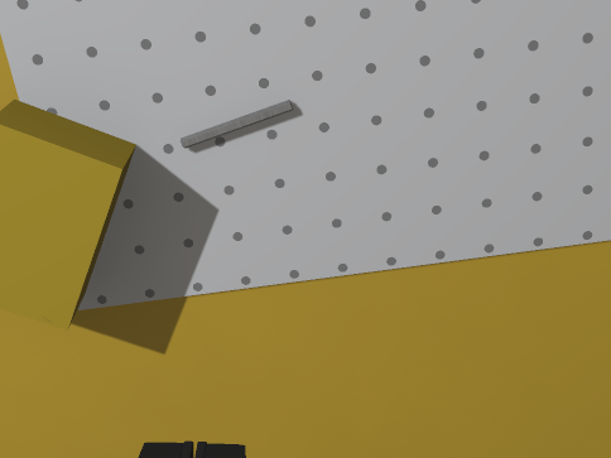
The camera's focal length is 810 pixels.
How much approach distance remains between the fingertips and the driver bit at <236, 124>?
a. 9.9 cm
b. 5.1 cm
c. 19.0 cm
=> c.
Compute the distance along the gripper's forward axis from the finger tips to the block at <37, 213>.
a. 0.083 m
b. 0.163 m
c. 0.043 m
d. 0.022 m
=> b.
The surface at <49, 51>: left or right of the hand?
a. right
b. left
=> b.
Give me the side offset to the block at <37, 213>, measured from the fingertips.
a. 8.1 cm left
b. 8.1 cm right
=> a.
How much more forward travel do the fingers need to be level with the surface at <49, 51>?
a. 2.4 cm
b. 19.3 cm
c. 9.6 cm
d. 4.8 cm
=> b.
